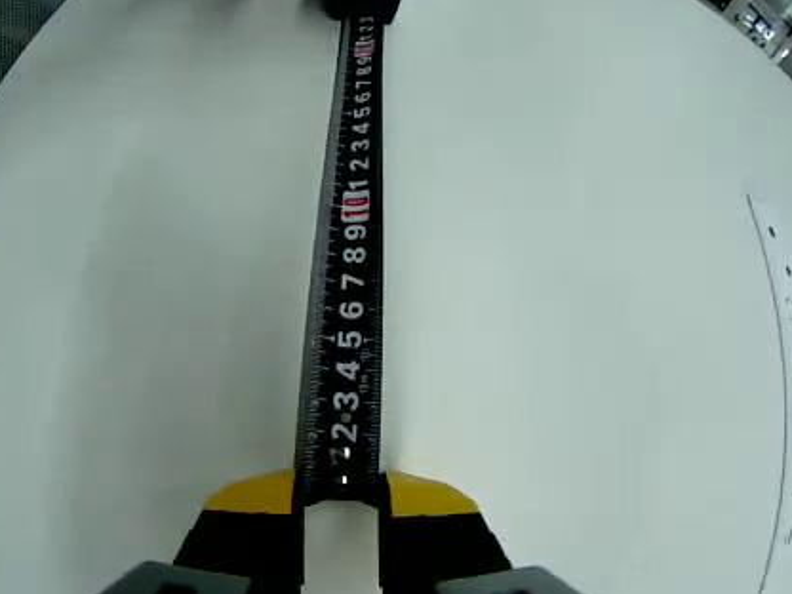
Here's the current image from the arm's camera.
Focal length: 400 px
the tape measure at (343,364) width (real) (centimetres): 2.4
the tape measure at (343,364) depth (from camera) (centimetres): 12.5
